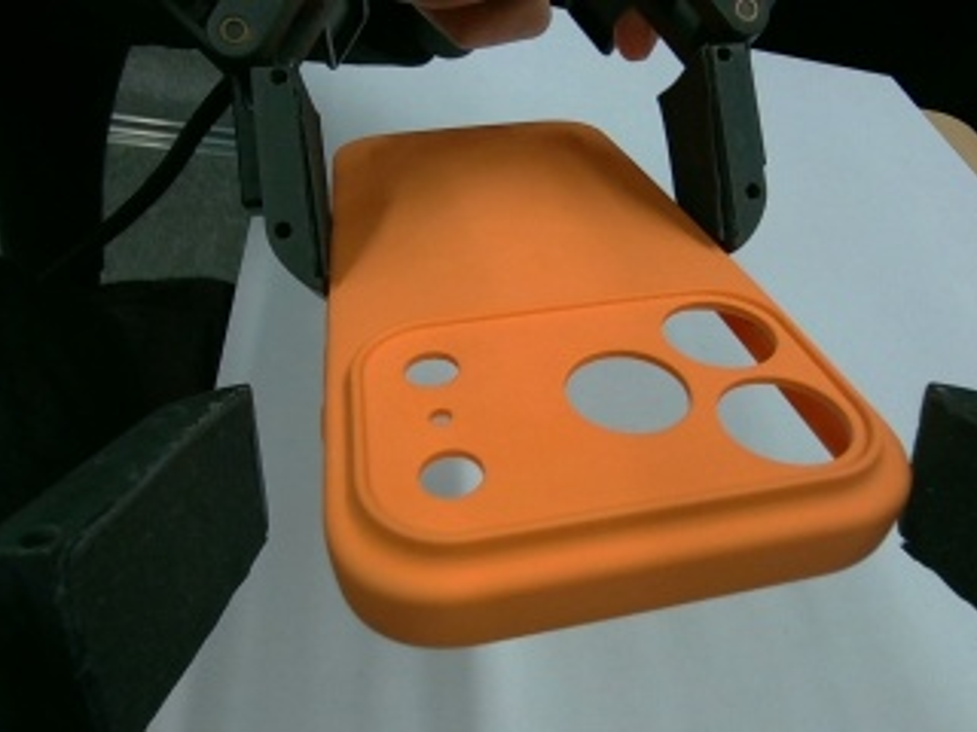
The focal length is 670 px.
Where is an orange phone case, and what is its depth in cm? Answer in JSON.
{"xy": [523, 257], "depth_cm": 10.4}
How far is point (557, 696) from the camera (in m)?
0.196
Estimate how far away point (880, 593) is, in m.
0.246
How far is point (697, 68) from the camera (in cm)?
11.6
